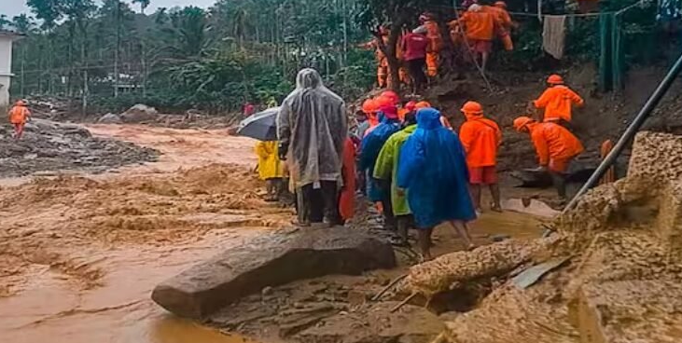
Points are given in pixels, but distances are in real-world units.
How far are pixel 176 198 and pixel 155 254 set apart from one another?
188 inches

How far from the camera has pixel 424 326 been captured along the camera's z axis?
14.6 feet

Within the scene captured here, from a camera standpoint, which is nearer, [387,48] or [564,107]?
[564,107]

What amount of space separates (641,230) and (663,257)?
37 cm

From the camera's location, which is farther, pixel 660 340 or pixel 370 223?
pixel 370 223

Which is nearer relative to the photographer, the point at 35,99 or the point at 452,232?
the point at 452,232

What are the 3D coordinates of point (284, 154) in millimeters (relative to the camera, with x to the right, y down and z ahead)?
(-550, -167, 7592)

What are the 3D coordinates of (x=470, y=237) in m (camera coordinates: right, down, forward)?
(1.26, 0.64, 7.75)

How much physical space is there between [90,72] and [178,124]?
12712 millimetres

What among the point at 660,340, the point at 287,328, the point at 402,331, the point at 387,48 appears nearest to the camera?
the point at 660,340

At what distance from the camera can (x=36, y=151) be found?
22.0 meters

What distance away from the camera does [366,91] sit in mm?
21793

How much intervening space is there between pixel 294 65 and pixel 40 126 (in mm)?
11656

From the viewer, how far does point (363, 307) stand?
206 inches

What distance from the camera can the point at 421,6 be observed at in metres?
14.2

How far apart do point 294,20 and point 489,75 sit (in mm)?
22356

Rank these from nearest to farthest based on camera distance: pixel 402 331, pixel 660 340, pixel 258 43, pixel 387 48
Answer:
pixel 660 340
pixel 402 331
pixel 387 48
pixel 258 43

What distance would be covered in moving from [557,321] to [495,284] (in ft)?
3.34

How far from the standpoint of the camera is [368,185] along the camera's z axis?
27.6 ft

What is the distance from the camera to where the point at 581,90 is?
517 inches

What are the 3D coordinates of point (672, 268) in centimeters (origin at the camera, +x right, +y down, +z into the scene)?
(122, 36, 296)

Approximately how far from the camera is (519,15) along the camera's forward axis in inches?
570

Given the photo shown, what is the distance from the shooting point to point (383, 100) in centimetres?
877
